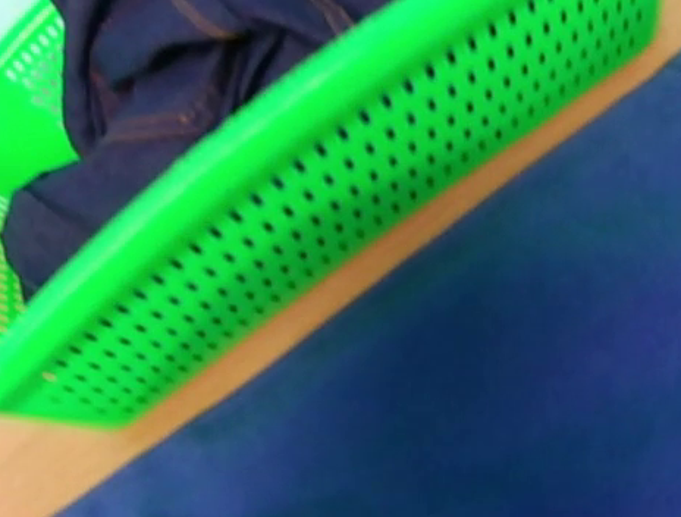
The surface at (60,241) is how far from the surface at (427,381)? approx 175 millimeters
The surface at (640,30) is how far from the surface at (350,448)? approx 179 millimeters
The surface at (675,207) is how far from the surface at (68,354)? approx 195 millimeters
